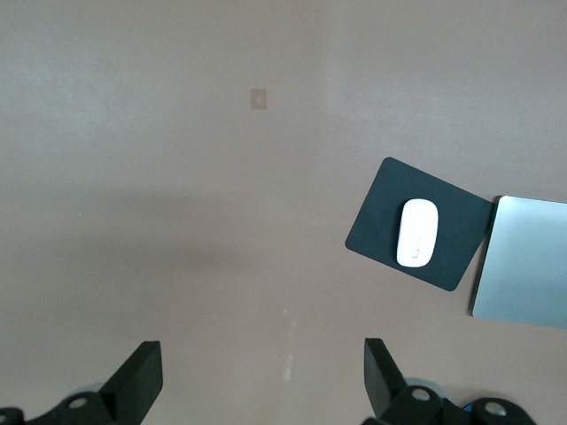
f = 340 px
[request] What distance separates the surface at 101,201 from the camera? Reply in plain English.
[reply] The distance between the lens and the surface at 101,201 is 0.560m.
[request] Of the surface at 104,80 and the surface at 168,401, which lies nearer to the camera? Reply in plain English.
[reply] For the surface at 104,80 versus the surface at 168,401, closer to the camera is the surface at 104,80.
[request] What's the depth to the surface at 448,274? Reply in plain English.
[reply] Seen from the camera, the surface at 448,274 lies at a depth of 0.574m.
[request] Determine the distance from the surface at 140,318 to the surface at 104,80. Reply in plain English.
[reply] The distance of the surface at 140,318 from the surface at 104,80 is about 0.396m.
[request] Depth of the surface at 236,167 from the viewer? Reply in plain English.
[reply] The z-distance from the camera to the surface at 236,167 is 0.547m.
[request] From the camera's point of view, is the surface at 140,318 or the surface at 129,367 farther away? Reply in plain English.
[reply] Between the surface at 140,318 and the surface at 129,367, the one that lies farther from the camera is the surface at 140,318.
